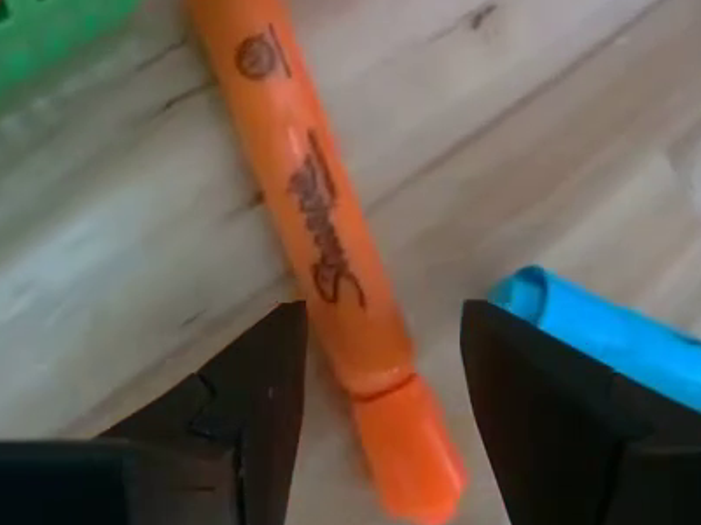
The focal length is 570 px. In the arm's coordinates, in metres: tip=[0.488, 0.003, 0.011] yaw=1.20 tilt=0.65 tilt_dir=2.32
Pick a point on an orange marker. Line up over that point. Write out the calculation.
Orange marker: at (319, 261)
Where the gripper would land: (389, 330)
Gap right in the picture ≈ -0.015 m
Gap up in the picture ≈ 0.013 m
Picture right, in the arm's axes = (cos(yaw), sin(yaw)) = (cos(1.20), sin(1.20)) = (0.362, 0.932)
Picture up, in the arm's axes = (-sin(yaw), cos(yaw)) = (-0.932, 0.362)
Move = gap right * picture right + gap up * picture up = -0.015 * (0.362, 0.932) + 0.013 * (-0.932, 0.362) = (-0.018, -0.009) m
New position = tip + move = (0.488, 0.003) + (-0.018, -0.009) = (0.470, -0.006) m
Length of the move = sqrt((-0.018)^2 + (-0.009)^2) = 0.02012 m
Lined up already (within 0.02 m)? 0.02012 >= 0.02, so no
